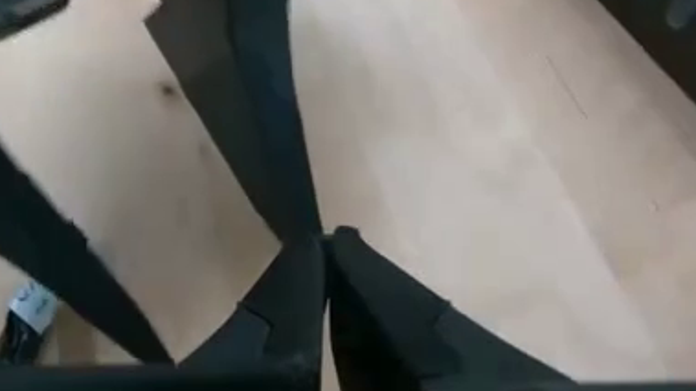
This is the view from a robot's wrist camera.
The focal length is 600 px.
How far from the camera would you say pixel (458, 331) is? Spell it out. -> three inches
quick q: pixel (449, 212) under 3 inches from the cam? -> no
pixel (331, 252) further from lens than pixel (158, 129) -> no
Where along the depth axis is pixel (693, 283), counting from the camera? Spell it out. -> six inches
Of the two, pixel (406, 340) and pixel (487, 169), which one is farther back? -> pixel (487, 169)
I need the actual distance from pixel (487, 169) to pixel (693, 283), not the on-screen one. Spell it out. -> two inches
